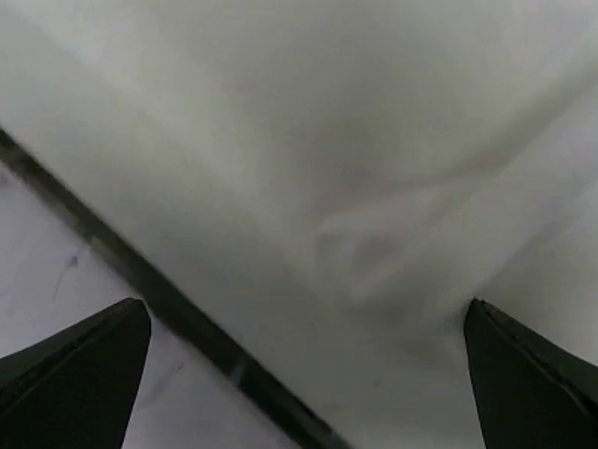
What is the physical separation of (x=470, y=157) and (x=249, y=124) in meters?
0.053

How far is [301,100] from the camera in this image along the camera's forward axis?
0.140m

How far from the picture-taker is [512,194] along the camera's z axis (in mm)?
135

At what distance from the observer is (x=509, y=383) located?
0.365 ft

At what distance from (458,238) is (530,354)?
0.045 meters

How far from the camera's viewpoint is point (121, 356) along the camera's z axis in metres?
0.131

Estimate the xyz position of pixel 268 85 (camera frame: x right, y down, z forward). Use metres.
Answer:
(-0.007, -0.033, 0.141)

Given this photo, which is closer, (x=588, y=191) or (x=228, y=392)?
(x=588, y=191)

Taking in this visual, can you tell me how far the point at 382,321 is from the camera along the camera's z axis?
0.159 meters

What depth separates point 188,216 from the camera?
0.163 m

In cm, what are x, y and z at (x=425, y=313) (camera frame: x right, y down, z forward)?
(3.3, 2.4, 15.4)

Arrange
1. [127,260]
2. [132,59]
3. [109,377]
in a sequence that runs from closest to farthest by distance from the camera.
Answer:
[109,377], [132,59], [127,260]

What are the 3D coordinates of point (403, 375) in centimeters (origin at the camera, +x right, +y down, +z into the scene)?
(3.0, 4.3, 16.5)

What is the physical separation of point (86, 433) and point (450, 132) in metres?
0.099

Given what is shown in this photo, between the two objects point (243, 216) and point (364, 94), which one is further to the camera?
point (243, 216)

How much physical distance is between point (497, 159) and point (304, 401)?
3.69 inches

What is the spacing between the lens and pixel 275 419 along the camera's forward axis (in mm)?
182

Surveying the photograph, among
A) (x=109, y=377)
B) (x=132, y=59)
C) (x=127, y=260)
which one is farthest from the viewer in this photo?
(x=127, y=260)

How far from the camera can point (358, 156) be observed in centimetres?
14.2

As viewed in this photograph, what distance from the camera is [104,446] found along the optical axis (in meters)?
0.122

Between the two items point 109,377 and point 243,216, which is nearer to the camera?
point 109,377

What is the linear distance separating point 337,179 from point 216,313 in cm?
5.8

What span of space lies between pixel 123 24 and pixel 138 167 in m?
0.036
